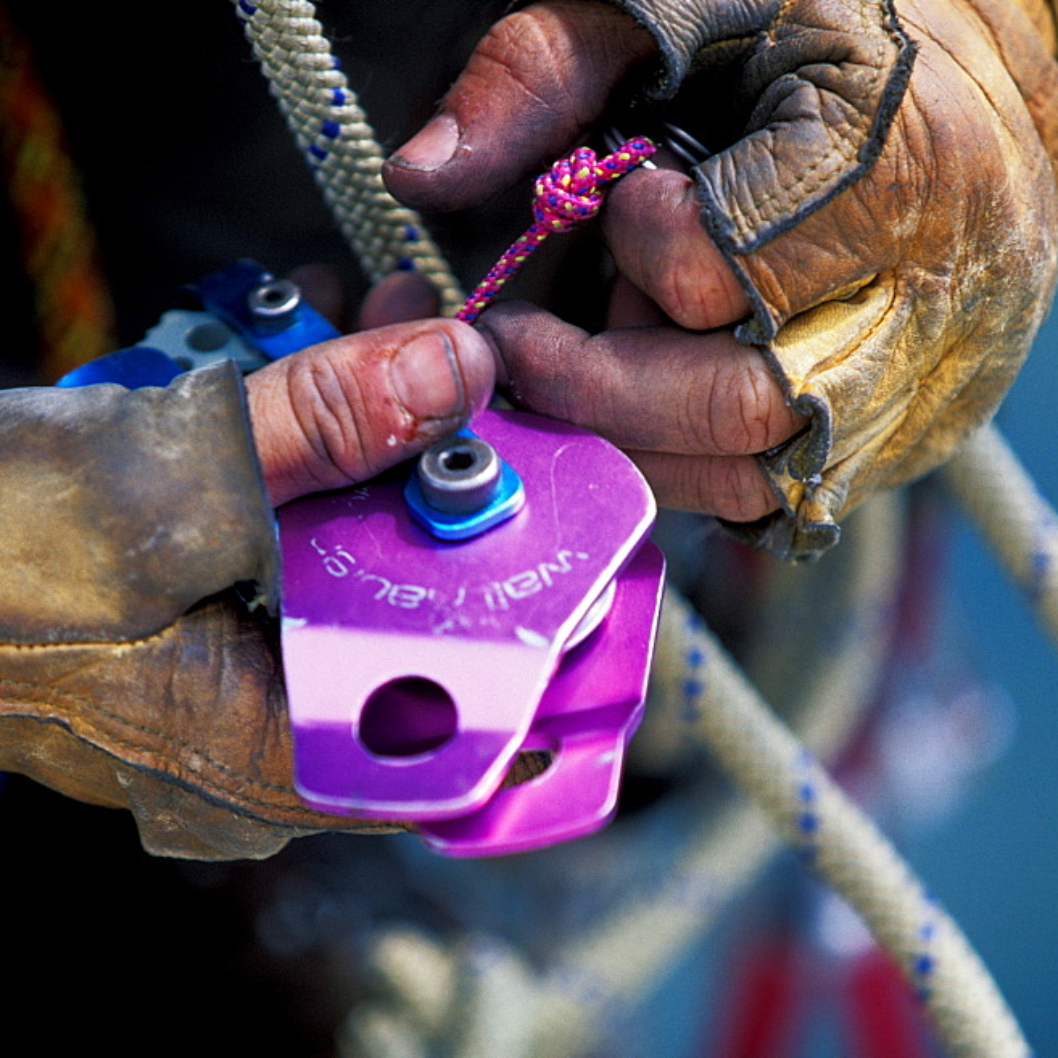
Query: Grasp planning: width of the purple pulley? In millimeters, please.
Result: about 69mm
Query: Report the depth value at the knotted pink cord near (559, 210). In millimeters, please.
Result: about 420mm
